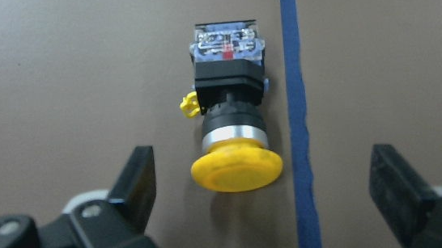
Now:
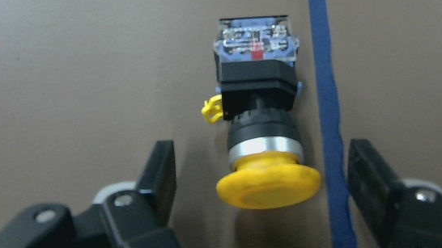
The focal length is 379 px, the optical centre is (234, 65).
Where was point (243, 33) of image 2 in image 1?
[215, 36]
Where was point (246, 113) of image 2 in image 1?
[217, 106]
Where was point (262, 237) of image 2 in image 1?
[234, 216]
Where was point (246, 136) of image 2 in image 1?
[216, 126]
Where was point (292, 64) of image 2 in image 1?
[260, 63]
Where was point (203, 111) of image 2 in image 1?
[181, 106]
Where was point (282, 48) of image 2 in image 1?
[250, 48]
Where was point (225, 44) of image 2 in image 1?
[200, 46]
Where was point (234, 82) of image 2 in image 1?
[206, 79]
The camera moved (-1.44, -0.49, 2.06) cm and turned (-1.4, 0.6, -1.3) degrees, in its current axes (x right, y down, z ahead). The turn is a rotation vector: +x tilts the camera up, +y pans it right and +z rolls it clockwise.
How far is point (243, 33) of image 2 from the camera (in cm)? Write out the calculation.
In image 1: (215, 36)
Lens distortion: small
With the camera's turn undone = (215, 36) rotated by (1.4, -0.6, 1.3) degrees = (212, 26)
Shift in x = 212 - 243 = -31 px
Pixels from centre = 212 - 234 = -22 px
Depth = (focal length · move right - pixels from centre · move ahead) / shift = (379 · (-1.44) - (-22) · 2.06) / (-31) = (-545.76 - (-45.32)) / (-31) = -500.44 / (-31) = 16.1 cm
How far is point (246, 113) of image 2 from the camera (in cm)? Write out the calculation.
In image 1: (217, 106)
Lens distortion: small
With the camera's turn undone = (217, 106) rotated by (1.4, -0.6, 1.3) degrees = (212, 96)
Shift in x = 212 - 246 = -34 px
Pixels from centre = 212 - 234 = -22 px
Depth = (focal length · move right - pixels from centre · move ahead) / shift = (379 · (-1.44) - (-22) · 2.06) / (-34) = (-545.76 - (-45.32)) / (-34) = -500.44 / (-34) = 14.7 cm
